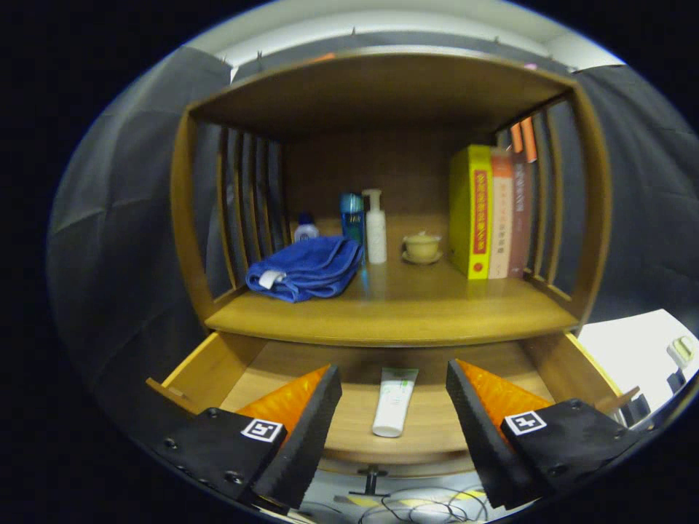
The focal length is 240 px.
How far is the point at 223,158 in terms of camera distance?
351 millimetres

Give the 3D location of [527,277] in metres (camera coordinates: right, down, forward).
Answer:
(0.330, 0.031, 0.356)

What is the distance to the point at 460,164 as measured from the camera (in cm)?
40.0

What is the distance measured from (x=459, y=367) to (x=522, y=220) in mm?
369

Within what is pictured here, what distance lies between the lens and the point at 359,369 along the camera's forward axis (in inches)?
13.85

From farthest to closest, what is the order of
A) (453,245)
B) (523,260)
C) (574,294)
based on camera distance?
(453,245), (523,260), (574,294)

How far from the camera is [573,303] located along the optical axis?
0.210 meters

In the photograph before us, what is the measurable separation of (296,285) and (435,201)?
39.2 cm

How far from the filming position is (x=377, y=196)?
1.712 ft

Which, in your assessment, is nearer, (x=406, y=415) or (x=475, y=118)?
(x=406, y=415)

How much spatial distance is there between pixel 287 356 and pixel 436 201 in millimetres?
509

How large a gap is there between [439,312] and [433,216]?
33.2 cm

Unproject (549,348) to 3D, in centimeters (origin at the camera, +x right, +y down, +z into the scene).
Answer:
(29.0, 14.9, 23.7)

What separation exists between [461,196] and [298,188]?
0.403 m

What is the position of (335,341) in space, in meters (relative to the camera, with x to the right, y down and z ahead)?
(-0.020, 0.108, 0.271)

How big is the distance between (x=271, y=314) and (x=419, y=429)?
0.919 feet

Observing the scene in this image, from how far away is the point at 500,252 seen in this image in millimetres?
372

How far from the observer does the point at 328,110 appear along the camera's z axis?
1.214 ft

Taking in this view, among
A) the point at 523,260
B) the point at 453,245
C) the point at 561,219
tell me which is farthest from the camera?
the point at 453,245

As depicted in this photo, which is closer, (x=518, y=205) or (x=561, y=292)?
(x=561, y=292)

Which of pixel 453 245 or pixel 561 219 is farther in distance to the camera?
pixel 453 245

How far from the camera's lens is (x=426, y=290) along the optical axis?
0.382 metres

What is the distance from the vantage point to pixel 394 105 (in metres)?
0.352
